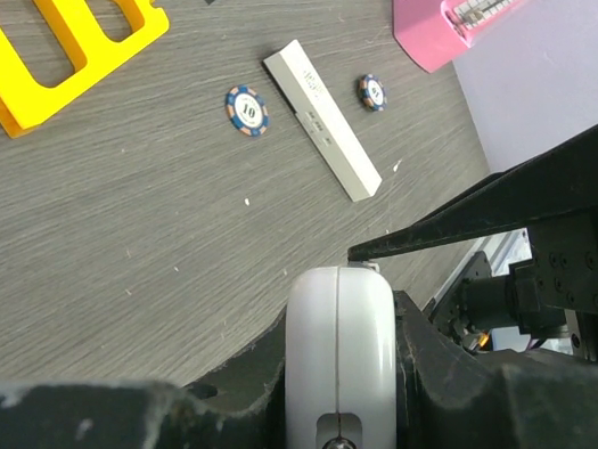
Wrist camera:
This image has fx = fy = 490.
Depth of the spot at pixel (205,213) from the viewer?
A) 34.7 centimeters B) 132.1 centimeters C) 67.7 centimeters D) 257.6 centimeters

A)

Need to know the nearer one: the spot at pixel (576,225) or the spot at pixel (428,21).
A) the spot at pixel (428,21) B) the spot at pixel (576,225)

B)

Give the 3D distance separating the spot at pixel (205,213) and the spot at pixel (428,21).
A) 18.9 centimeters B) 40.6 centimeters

B)

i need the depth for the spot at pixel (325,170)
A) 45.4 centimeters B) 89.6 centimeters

A)

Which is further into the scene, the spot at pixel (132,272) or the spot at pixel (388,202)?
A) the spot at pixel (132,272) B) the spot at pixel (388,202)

B)

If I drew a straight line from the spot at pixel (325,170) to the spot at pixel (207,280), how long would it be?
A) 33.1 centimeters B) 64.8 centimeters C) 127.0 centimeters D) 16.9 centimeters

D)

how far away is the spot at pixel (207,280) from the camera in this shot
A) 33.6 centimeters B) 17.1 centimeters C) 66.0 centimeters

A)

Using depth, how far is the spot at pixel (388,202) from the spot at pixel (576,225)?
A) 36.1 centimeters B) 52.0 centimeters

A)

